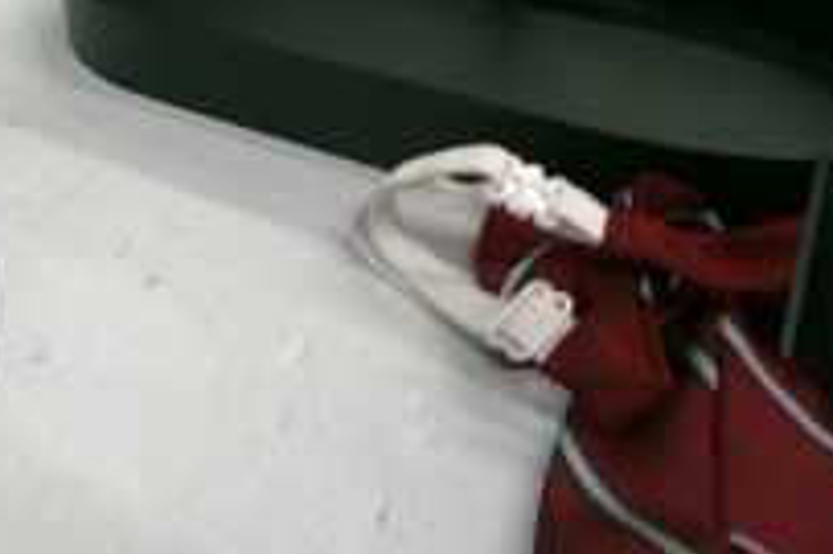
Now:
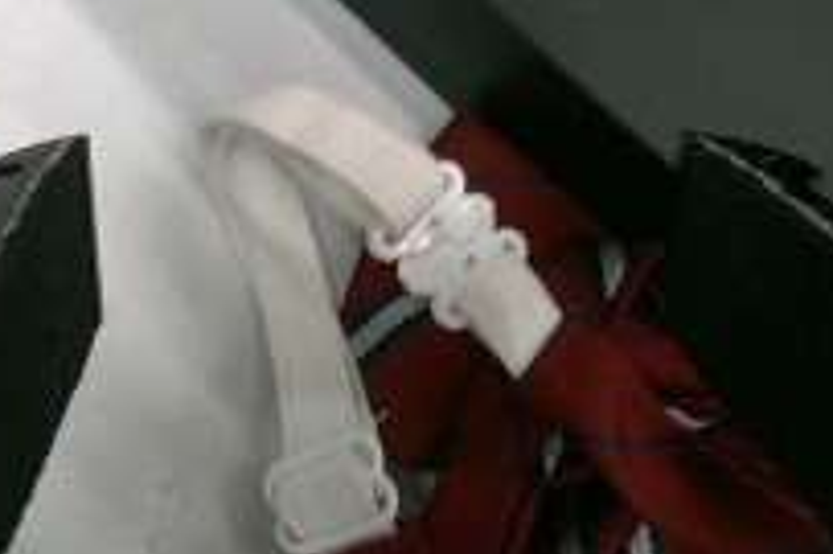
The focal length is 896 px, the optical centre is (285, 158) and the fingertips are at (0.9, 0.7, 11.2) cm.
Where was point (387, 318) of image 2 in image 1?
[514, 276]
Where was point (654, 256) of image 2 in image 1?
[642, 186]
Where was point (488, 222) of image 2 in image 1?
[542, 175]
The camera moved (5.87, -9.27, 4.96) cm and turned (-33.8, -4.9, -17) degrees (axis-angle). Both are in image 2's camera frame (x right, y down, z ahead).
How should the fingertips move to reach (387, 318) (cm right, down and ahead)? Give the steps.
Same point in image 1: (514, 276)
Lens distortion: small
With the camera's turn undone = (514, 276) rotated by (33.8, 4.9, 17) degrees = (656, -193)
Disparity in y = -193 - 318 = -511 px
Pixels from centre = -193 - 158 = -351 px
Depth = (focal length × move down - pixels from centre × move ahead) / disparity = (896 × (-9.27) - (-351) × 4.96) / (-511) = (-8305.92 - (-1740.96)) / (-511) = -6564.96 / (-511) = 12.8 cm
Right of the camera = (x - centre x) × depth / focal length = (387 - 285) × 12.8 / 896 = 1.5 cm
Down from the camera = (y - centre y) × depth / focal length = (318 - 158) × 12.8 / 896 = 2.3 cm
From the fingertips = (right, down, depth) - fingertips = (1.5, 2.3, 12.8) - (0.9, 0.7, 11.2) = (0.6, 1.6, 1.6) cm
Is that point where the fingertips would close? no
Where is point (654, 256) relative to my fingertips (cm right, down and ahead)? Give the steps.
Same point in image 1: (642, 186)
Lens distortion: small
With the camera's turn undone = (642, 186) rotated by (33.8, 4.9, 17) degrees = (851, -255)
Disparity in y = -255 - 256 = -511 px
Pixels from centre = -255 - 158 = -413 px
Depth = (focal length × move down - pixels from centre × move ahead) / disparity = (896 × (-9.27) - (-413) × 4.96) / (-511) = (-8305.92 - (-2048.48)) / (-511) = -6257.44 / (-511) = 12.2 cm
Right of the camera = (x - centre x) × depth / focal length = (654 - 285) × 12.2 / 896 = 5.0 cm
Down from the camera = (y - centre y) × depth / focal length = (256 - 158) × 12.2 / 896 = 1.3 cm
From the fingertips = (right, down, depth) - fingertips = (5.0, 1.3, 12.2) - (0.9, 0.7, 11.2) = (4.1, 0.6, 1.0) cm
Is that point where the fingertips would close? maybe
